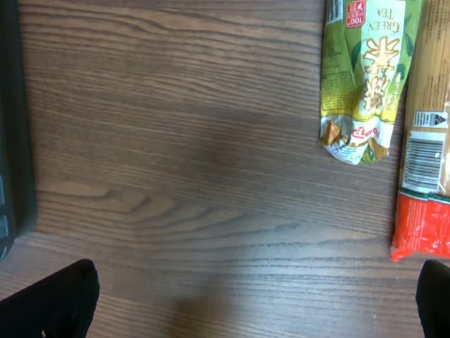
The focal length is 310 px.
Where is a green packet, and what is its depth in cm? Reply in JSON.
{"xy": [370, 26], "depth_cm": 18.6}
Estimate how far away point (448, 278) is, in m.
0.079
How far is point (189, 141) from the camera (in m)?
0.274
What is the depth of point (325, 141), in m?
0.241
